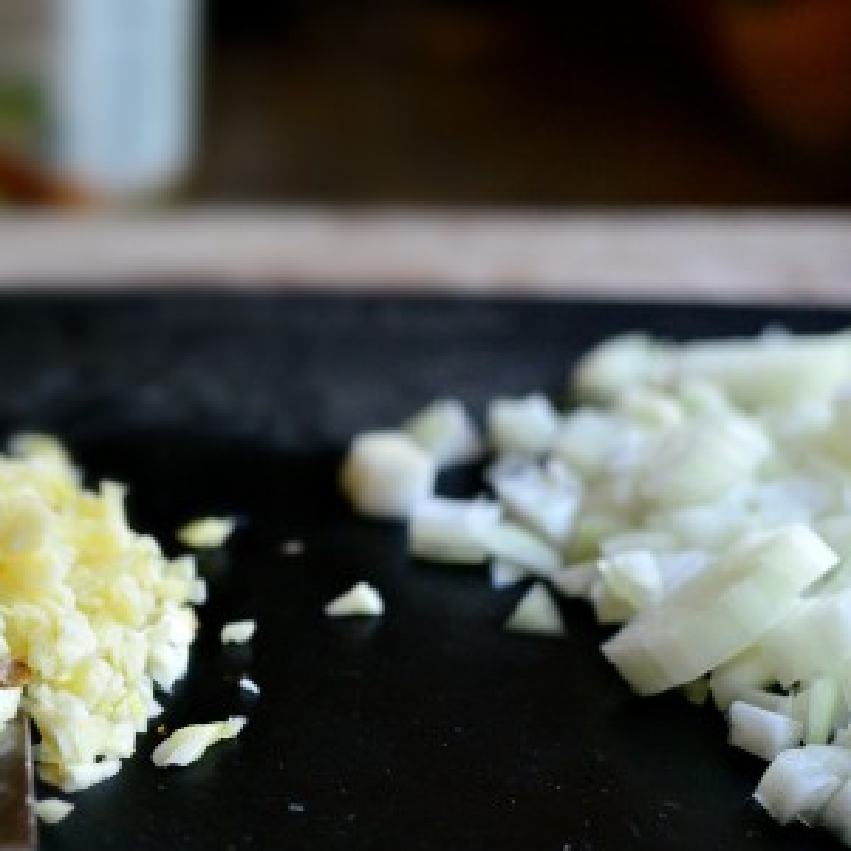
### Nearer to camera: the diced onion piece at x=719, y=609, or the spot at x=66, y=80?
the diced onion piece at x=719, y=609

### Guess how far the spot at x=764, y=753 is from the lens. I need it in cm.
about 40.8 cm

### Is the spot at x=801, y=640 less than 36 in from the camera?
yes

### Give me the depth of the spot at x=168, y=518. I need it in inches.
about 18.1 in

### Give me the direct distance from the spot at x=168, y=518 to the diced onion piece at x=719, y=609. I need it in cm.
about 8.6 cm

